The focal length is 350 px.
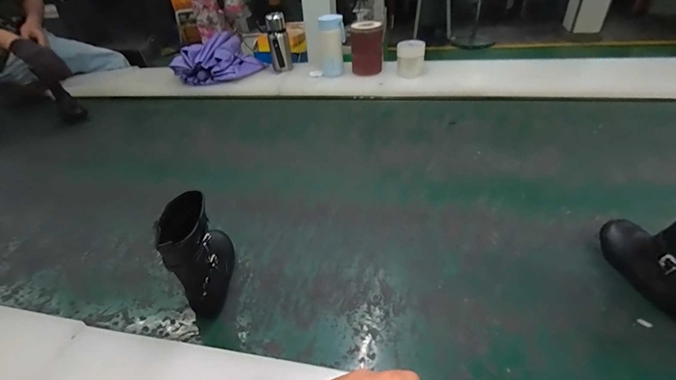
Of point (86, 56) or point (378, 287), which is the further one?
point (86, 56)

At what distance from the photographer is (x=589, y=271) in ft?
1.827

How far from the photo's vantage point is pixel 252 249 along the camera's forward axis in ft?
2.107

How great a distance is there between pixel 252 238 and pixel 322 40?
71.4cm

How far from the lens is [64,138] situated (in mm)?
1125

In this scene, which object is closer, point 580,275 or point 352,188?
point 580,275

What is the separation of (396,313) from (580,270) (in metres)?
0.299

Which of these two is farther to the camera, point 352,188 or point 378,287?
point 352,188

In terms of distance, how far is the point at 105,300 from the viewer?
1.843ft

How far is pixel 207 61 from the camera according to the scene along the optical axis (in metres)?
1.175

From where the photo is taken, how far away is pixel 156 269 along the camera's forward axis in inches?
23.92

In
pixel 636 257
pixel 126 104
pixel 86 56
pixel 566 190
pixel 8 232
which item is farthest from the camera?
pixel 86 56

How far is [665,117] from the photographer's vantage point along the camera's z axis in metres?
0.900

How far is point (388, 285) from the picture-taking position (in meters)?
0.553

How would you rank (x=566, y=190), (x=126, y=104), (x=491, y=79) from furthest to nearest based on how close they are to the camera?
1. (x=126, y=104)
2. (x=491, y=79)
3. (x=566, y=190)

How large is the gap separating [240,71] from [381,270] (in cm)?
94.8

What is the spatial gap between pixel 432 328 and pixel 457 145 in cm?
50.2

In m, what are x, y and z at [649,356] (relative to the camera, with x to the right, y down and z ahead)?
(0.390, 0.209, 0.459)

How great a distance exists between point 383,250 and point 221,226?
1.054 feet

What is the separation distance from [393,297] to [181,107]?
97.8 centimetres

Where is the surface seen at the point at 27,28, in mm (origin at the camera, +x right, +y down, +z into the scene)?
(-1132, -589, 1201)

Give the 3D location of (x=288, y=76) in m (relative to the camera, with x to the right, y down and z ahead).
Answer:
(-0.177, -0.404, 1.219)

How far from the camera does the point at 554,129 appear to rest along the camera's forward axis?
2.867 feet
